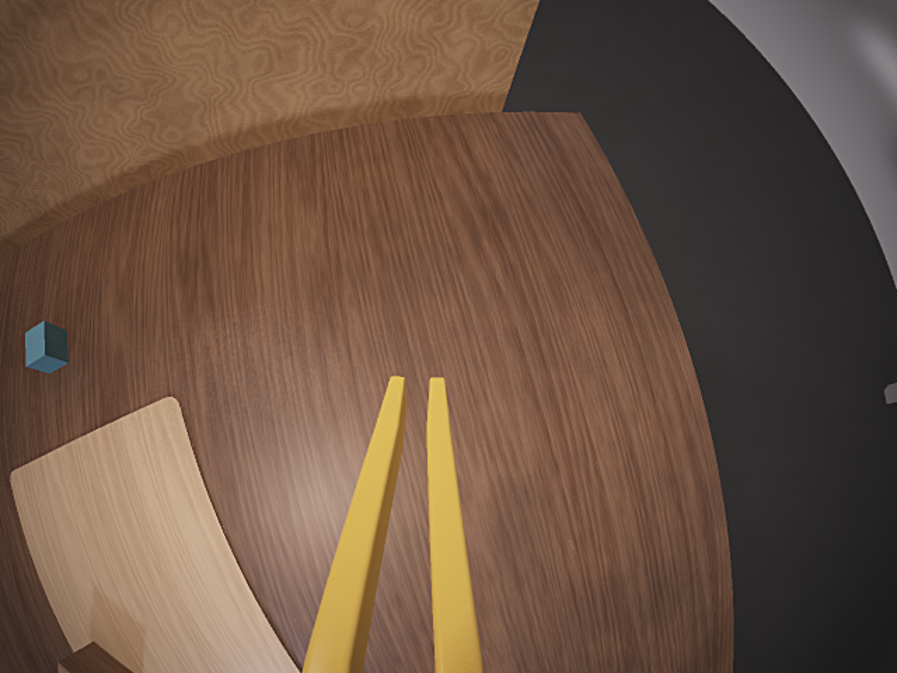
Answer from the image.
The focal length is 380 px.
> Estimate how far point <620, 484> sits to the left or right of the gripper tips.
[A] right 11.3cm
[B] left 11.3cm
A
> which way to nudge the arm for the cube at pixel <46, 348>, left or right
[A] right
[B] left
B
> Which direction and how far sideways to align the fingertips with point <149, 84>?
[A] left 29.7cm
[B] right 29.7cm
A
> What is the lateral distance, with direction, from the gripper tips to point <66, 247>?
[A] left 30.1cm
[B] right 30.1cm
A
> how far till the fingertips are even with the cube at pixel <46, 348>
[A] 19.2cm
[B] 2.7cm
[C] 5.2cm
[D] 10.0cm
B
